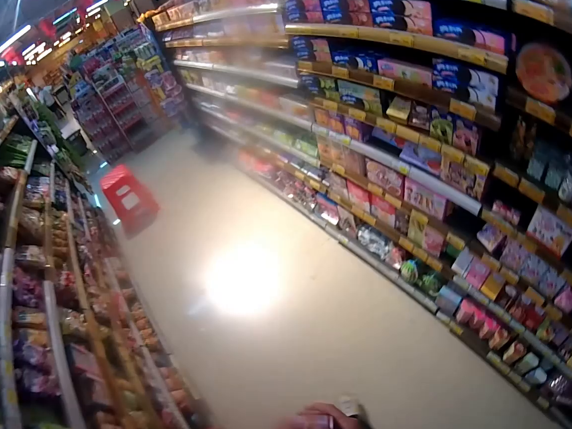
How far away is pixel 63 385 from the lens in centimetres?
57.2

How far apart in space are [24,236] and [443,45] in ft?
5.39

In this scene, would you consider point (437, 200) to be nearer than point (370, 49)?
No

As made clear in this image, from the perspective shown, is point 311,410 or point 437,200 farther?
point 437,200

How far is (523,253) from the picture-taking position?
2.684 ft

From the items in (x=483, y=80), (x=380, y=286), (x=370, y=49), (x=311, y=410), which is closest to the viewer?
(x=311, y=410)

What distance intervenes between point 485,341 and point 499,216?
0.70m

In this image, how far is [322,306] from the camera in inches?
81.67

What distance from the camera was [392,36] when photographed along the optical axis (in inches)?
30.28

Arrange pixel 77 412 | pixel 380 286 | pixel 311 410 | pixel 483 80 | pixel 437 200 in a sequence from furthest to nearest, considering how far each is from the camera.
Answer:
pixel 380 286
pixel 437 200
pixel 483 80
pixel 77 412
pixel 311 410

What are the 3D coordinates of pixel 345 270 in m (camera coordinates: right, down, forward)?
(0.382, 0.347, 1.894)

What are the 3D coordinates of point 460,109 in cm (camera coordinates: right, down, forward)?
(51.3, -31.3, 75.6)

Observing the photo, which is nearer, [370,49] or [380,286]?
[370,49]

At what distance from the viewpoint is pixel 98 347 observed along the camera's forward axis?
94.2cm

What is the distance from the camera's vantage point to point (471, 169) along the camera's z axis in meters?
0.85

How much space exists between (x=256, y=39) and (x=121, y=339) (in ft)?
5.19

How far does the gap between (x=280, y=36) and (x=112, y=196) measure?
193.9 cm

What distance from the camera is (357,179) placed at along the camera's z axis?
4.741 feet

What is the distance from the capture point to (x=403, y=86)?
0.88 meters

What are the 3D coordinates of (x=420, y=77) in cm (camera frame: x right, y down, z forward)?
(42.6, -43.1, 82.4)

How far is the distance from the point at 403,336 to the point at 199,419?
1.21 metres

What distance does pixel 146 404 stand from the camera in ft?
3.06

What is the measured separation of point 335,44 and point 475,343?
1.46m
